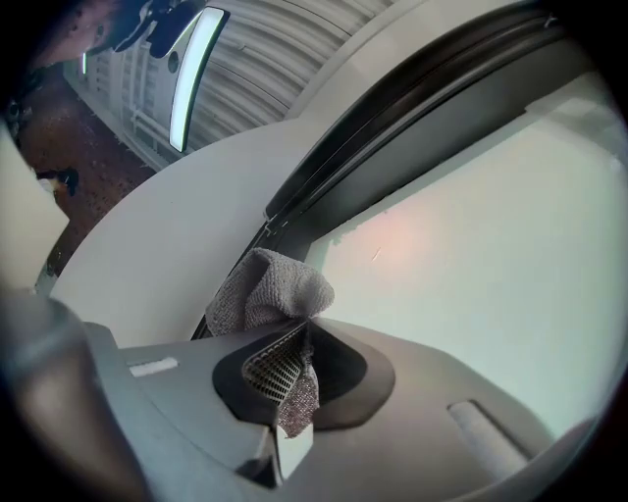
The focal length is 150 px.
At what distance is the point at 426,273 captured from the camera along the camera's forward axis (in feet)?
0.289

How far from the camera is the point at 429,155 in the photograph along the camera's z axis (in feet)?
0.407

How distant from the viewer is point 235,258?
0.282 metres

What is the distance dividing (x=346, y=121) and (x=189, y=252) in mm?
320

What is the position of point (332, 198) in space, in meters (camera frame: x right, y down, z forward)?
(0.029, -0.070, 0.201)

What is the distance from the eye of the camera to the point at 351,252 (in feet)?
0.566

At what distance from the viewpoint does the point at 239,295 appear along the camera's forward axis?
10.2 cm

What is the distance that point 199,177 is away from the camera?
0.275 meters

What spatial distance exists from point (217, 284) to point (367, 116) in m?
0.336

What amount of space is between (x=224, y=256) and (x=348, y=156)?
0.274 m

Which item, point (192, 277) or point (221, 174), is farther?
point (221, 174)

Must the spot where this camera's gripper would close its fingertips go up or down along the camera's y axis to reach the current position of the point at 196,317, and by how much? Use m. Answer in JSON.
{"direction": "down", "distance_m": 0.064}

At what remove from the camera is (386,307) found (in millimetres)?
99

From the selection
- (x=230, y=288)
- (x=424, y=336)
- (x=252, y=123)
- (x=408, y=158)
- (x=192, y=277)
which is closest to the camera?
(x=424, y=336)

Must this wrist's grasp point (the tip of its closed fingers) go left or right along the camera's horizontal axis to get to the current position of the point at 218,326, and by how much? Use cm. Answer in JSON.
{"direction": "left", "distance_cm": 6.8}

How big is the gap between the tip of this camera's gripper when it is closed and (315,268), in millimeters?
115

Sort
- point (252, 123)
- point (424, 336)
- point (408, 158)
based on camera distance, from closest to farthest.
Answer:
point (424, 336) < point (408, 158) < point (252, 123)

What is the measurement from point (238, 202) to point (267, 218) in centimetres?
11.4

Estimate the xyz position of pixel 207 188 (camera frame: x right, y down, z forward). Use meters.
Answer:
(-0.235, -0.135, 0.282)

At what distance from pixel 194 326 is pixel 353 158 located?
0.338 m

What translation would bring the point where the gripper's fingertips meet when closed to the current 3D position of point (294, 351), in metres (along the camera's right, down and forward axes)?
(-0.004, 0.018, -0.017)

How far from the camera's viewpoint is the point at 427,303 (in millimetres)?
76

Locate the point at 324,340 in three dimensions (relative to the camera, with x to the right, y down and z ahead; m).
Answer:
(0.008, 0.060, 0.086)

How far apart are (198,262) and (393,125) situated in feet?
1.144

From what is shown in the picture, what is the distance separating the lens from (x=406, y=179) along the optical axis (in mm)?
155

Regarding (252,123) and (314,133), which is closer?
(314,133)

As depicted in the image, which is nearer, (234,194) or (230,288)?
(230,288)
